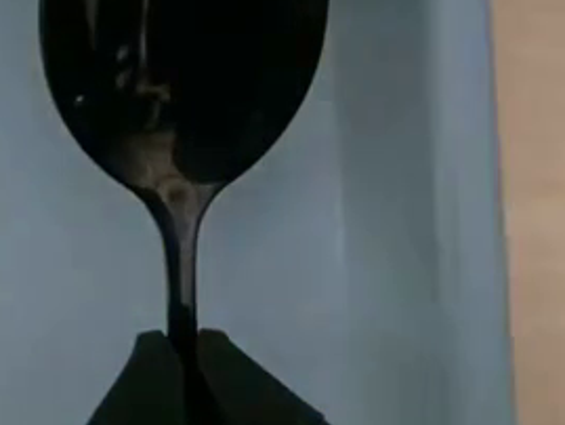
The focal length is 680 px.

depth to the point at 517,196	5.3 in
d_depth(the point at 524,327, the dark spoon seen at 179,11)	1.7 in
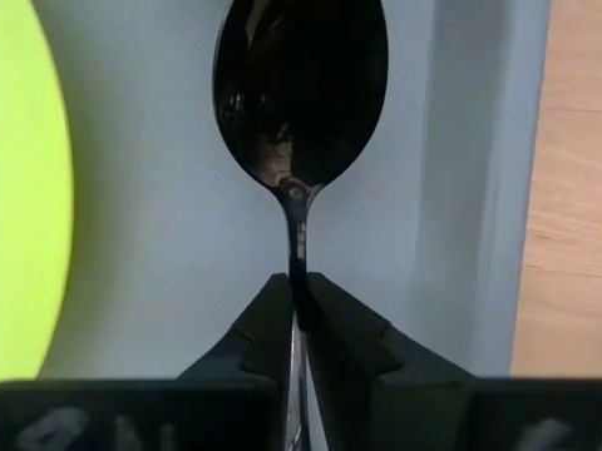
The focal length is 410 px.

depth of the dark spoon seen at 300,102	3.8 in
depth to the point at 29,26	4.2 in
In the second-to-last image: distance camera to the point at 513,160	5.3 in
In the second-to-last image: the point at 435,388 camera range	4.7 in
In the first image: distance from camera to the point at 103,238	4.8 in
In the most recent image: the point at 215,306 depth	4.8 in
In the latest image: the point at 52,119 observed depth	4.4 in
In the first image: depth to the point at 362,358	4.7 in
